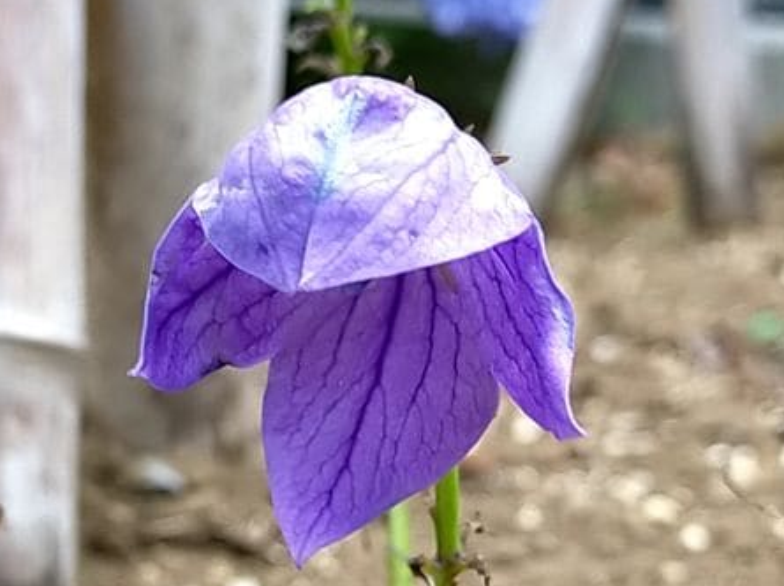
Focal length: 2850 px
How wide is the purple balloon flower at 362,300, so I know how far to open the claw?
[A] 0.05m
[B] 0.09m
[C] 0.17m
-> [A] 0.05m
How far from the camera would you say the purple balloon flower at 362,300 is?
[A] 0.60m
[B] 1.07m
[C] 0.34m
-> [C] 0.34m
